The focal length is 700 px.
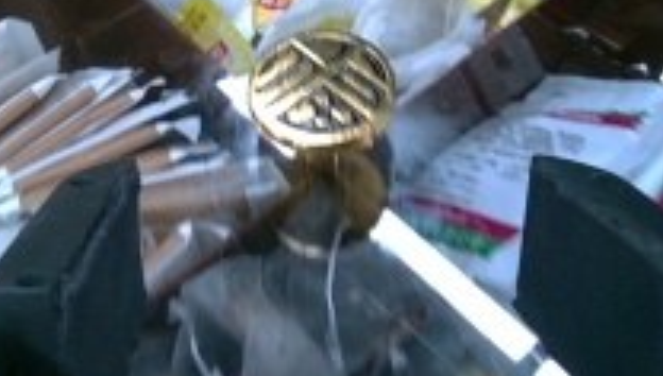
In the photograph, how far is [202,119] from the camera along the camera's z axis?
201 mm

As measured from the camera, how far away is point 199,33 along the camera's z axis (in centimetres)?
21.9

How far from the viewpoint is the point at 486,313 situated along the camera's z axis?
153 millimetres

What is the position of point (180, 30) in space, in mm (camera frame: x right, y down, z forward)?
(-46, -48, 207)

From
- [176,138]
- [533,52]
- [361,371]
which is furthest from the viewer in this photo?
[533,52]

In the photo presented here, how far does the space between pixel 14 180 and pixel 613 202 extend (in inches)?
6.30

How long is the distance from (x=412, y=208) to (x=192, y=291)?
69 mm

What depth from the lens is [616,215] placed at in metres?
0.086

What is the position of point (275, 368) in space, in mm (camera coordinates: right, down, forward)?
(-12, 38, 150)

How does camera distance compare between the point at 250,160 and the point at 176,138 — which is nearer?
the point at 250,160

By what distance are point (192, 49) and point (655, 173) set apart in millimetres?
128

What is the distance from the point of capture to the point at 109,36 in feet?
0.781

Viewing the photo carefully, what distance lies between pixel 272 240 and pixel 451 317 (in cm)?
4.5

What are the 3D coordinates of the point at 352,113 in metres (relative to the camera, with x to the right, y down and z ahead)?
(0.004, -0.016, 0.148)

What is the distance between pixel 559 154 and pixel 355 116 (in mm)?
73

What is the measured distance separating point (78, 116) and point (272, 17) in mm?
69

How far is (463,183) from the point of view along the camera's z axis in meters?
0.199

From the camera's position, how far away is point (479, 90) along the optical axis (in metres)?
0.217

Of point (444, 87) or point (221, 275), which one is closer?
point (221, 275)

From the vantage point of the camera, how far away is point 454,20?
0.214m

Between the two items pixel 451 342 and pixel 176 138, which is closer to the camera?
pixel 451 342

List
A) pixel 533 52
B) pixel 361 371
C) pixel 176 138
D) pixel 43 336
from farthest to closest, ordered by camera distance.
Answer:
pixel 533 52 > pixel 176 138 > pixel 361 371 > pixel 43 336

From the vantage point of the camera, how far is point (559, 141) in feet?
0.647
